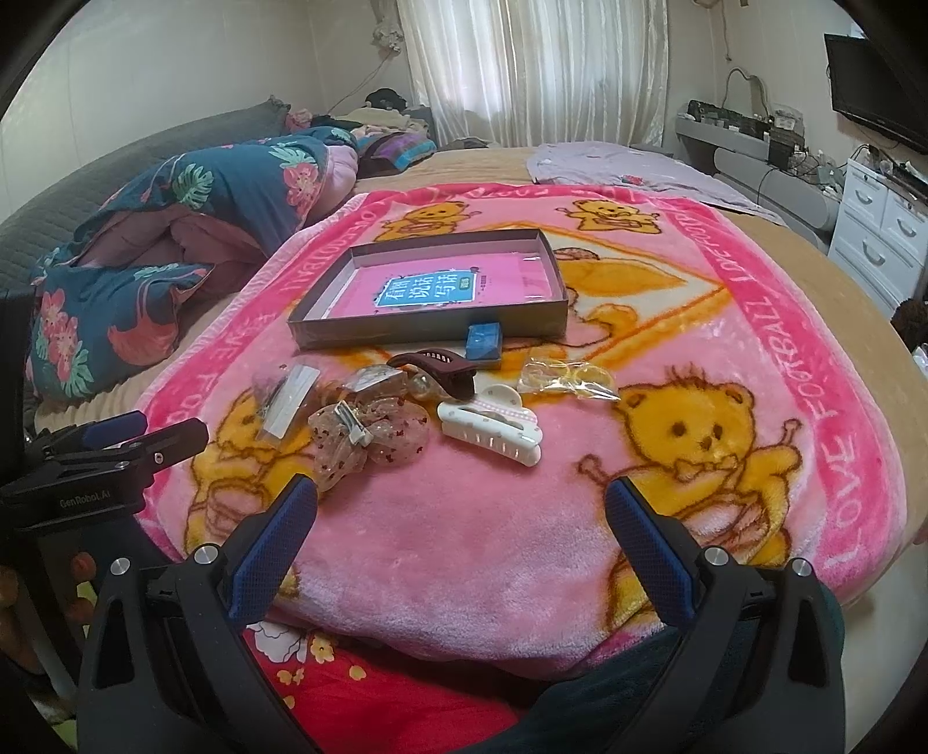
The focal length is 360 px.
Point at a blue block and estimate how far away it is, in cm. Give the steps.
Pixel: (483, 343)
Endpoints: (466, 341), (501, 341)
Span in pixels = 501 - 466 = 35 px
True span: about 3.2 cm
Depth = focal length * true span / span in pixels = 360 * 3.2 / 35 = 32.9 cm
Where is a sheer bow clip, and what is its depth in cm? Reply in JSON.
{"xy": [372, 435], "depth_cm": 23.5}
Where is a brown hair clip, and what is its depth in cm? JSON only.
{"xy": [441, 366], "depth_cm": 25.5}
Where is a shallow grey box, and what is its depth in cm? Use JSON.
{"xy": [325, 334], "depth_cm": 36.6}
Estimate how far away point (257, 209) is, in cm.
56.0
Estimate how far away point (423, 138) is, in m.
1.442
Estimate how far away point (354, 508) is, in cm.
23.7
